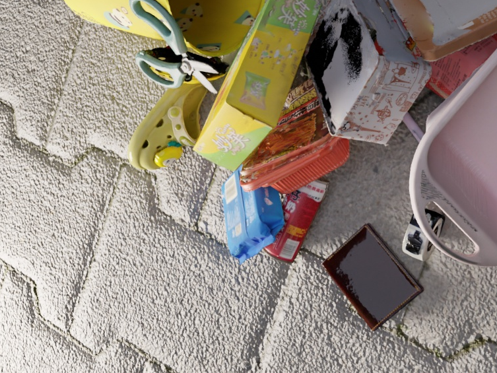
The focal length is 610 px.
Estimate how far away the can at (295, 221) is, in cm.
89.1
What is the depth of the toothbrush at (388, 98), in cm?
85.5
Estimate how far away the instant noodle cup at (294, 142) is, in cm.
85.0
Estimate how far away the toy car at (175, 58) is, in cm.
90.6
